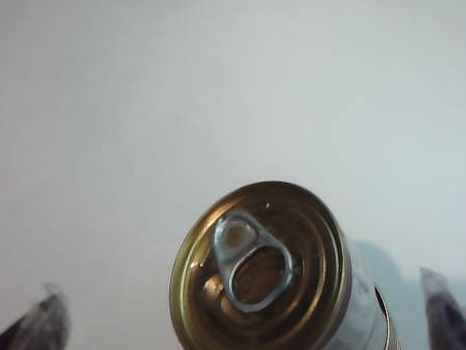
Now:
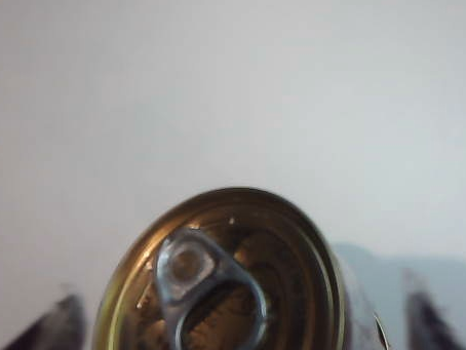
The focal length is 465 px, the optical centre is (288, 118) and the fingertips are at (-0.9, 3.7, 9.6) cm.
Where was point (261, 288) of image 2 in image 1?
[288, 251]
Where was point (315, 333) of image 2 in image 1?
[326, 279]
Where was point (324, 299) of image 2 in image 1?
[333, 257]
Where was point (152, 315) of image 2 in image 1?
[211, 271]
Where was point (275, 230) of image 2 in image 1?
[299, 212]
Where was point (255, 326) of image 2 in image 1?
[284, 276]
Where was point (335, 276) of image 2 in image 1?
[340, 241]
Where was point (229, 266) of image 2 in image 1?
[265, 236]
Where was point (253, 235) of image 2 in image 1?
[283, 216]
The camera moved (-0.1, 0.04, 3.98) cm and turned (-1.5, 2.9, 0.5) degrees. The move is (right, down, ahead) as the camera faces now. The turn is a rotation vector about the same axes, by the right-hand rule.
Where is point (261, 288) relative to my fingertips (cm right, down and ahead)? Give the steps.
In image 1: (288, 251)
Lens distortion: small
With the camera's turn undone = (288, 251) rotated by (1.5, -2.9, -0.5) degrees = (266, 238)
Parallax in y = 238 - 288 = -50 px
Pixels from centre = 238 - 118 = 120 px
Depth = (focal length · move down - pixels from centre · move ahead) / parallax = (465 · 0.04 - 120 · 3.98) / (-50) = (18.6 - 477.6) / (-50) = -459 / (-50) = 9.2 cm
Right of the camera = (x - centre x) · depth / focal length = (261 - 288) · 9.2 / 465 = -0.5 cm
Down from the camera = (y - centre y) · depth / focal length = (288 - 118) · 9.2 / 465 = 3.4 cm
From the fingertips = (right, down, depth) - fingertips = (-0.5, 3.4, 9.2) - (-0.9, 3.7, 9.6) = (0.4, -0.3, -0.4) cm
Would the fingertips close on that exact spot? yes
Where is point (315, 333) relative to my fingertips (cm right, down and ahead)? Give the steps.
In image 1: (326, 279)
Lens distortion: small
With the camera's turn undone = (326, 279) rotated by (1.5, -2.9, -0.5) degrees = (303, 265)
Parallax in y = 265 - 333 = -68 px
Pixels from centre = 265 - 118 = 147 px
Depth = (focal length · move down - pixels from centre · move ahead) / parallax = (465 · 0.04 - 147 · 3.98) / (-68) = (18.6 - 585.06) / (-68) = -566.46 / (-68) = 8.3 cm
Right of the camera = (x - centre x) · depth / focal length = (315 - 288) · 8.3 / 465 = 0.5 cm
Down from the camera = (y - centre y) · depth / focal length = (333 - 118) · 8.3 / 465 = 3.8 cm
From the fingertips = (right, down, depth) - fingertips = (0.5, 3.8, 8.3) - (-0.9, 3.7, 9.6) = (1.4, 0.1, -1.3) cm
Would the fingertips close on that exact spot? yes
